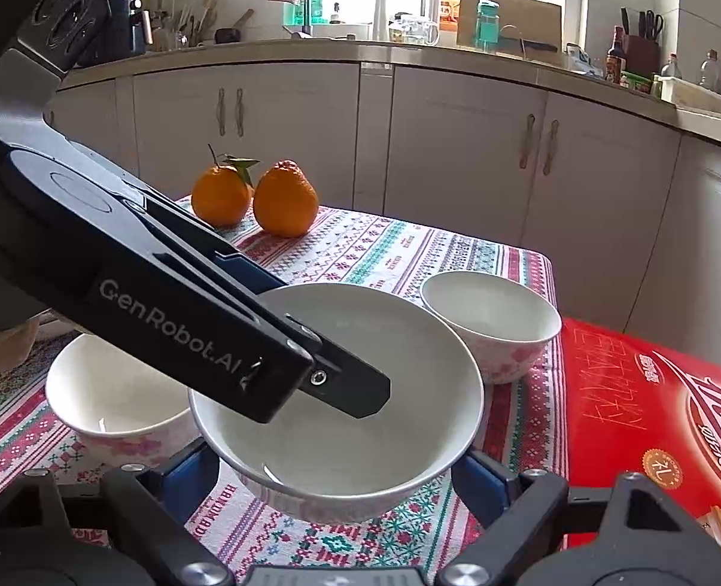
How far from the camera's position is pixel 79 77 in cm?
122.3

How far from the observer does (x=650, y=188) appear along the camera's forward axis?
38.55 inches

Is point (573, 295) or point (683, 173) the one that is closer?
point (683, 173)

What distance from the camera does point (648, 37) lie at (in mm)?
1097

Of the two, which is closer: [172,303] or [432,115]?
[172,303]

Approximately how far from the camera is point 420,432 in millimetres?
164

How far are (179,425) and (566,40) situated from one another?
1694 millimetres

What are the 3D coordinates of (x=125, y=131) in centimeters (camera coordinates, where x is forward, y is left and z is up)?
(130.4, 78.4, 57.2)

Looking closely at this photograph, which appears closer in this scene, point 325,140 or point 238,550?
point 238,550

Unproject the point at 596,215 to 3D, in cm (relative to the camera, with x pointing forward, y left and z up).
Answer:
(106.3, -62.8, 22.1)

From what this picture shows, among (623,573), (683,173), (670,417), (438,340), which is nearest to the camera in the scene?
(623,573)

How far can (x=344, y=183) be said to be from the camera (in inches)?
48.31

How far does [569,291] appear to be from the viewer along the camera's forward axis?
3.873 feet

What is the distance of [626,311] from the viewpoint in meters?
1.14

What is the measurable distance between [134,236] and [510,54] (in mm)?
1527

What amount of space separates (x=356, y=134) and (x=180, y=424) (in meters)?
1.07

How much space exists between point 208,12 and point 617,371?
1.85 metres

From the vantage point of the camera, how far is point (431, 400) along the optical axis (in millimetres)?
170

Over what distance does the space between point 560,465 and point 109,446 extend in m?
0.27

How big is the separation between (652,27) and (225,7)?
1.59m

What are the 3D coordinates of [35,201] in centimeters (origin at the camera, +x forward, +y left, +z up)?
(6.6, 6.0, 1.9)

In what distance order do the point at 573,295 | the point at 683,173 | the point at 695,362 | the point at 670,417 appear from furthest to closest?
the point at 573,295 → the point at 683,173 → the point at 695,362 → the point at 670,417

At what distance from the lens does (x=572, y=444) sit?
29.4 centimetres
